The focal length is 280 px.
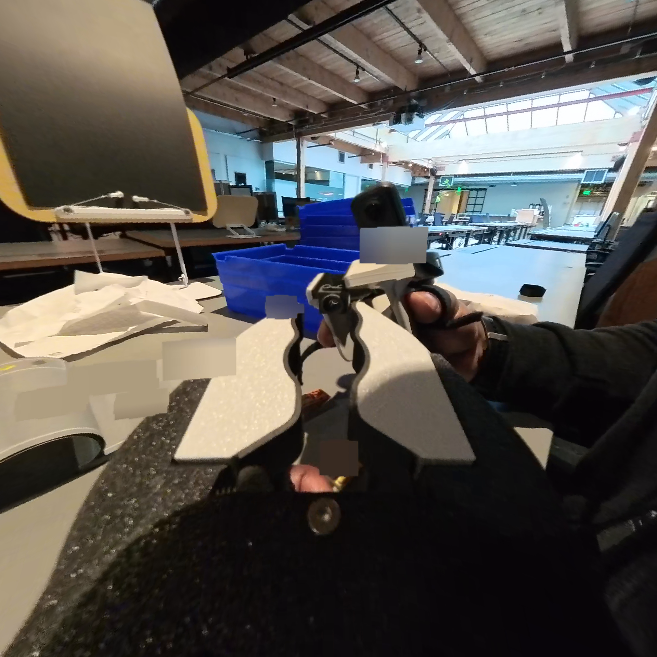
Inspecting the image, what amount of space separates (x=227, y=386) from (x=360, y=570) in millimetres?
55

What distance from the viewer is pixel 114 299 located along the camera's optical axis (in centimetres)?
36.7

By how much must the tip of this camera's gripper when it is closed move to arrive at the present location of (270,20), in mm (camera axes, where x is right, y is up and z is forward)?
(-496, 2648, 2233)

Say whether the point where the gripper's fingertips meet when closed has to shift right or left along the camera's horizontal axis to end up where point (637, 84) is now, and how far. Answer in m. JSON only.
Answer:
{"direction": "right", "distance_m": 4.627}

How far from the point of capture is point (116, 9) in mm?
530

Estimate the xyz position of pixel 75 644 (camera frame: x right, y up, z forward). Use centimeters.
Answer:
(-3.3, -4.2, 3.6)

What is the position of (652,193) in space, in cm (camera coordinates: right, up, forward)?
(500.1, 207.9, 425.6)

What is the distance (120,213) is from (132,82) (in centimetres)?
25.8

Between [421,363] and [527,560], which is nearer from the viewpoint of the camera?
[527,560]

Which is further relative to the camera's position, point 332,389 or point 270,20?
point 270,20

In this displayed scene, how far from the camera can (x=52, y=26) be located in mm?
464

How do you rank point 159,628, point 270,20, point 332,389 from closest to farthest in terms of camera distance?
1. point 159,628
2. point 332,389
3. point 270,20

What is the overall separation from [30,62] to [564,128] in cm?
725.5

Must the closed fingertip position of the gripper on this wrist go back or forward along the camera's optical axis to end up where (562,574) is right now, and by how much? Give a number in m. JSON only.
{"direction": "back", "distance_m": 0.097}

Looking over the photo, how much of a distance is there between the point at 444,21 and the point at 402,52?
124.2 centimetres

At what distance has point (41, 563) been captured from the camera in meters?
0.146

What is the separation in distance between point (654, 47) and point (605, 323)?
17.555 feet

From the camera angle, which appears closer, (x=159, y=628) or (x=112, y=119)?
(x=159, y=628)

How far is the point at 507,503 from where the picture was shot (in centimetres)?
5.5

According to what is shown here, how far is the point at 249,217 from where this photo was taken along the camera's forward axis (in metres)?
2.105

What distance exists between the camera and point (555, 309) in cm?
66.9

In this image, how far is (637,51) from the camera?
3753mm

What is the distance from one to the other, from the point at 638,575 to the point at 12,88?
34.14 inches

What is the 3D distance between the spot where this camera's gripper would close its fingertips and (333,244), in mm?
681

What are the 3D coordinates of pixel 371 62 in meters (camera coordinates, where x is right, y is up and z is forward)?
(0.691, 4.278, 4.438)

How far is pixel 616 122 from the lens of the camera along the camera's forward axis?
4.612 metres

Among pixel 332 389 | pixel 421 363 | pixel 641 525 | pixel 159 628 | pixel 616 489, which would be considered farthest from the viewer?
pixel 332 389
